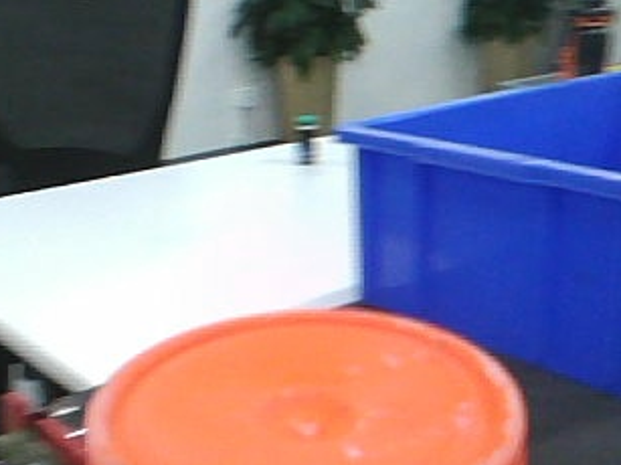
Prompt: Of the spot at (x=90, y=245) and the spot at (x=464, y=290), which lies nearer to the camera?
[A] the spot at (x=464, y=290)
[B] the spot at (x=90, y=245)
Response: A

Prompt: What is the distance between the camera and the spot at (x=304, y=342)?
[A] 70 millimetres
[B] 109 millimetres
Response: B

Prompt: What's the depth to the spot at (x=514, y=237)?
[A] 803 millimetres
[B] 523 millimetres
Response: A

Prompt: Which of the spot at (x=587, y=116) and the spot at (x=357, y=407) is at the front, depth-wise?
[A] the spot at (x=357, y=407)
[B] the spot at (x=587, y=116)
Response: A

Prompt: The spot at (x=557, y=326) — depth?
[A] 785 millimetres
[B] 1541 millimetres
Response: A

